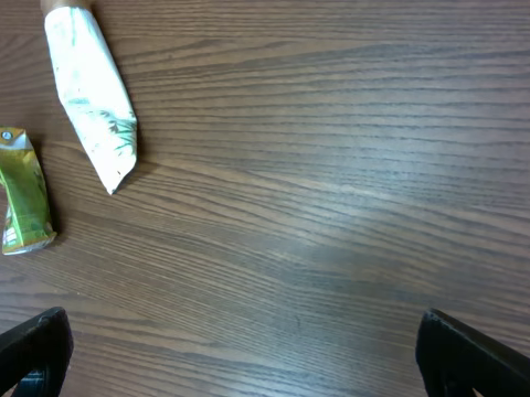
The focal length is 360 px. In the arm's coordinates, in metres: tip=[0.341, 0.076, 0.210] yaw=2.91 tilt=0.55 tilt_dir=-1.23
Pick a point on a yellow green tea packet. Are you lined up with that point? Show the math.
Yellow green tea packet: at (6, 150)
Spot straight below the gripper: (325, 244)
Gap right in the picture: about -0.326 m
Gap up in the picture: about 0.090 m
Picture right, in the arm's axes = (cos(yaw), sin(yaw)) = (cos(2.91), sin(2.91)) = (-0.973, 0.230)
Picture up, in the arm's axes = (-sin(yaw), cos(yaw)) = (-0.230, -0.973)
Move = gap right * picture right + gap up * picture up = -0.326 * (-0.973, 0.230) + 0.090 * (-0.230, -0.973) = (0.296, -0.163) m
Goal = tip + move = (0.341, 0.076) + (0.296, -0.163) = (0.637, -0.087) m
Distance to move = sqrt(0.296^2 + (-0.163)^2) = 0.338 m
Lined up (within 0.02 m)? 0.338 >= 0.02, so no
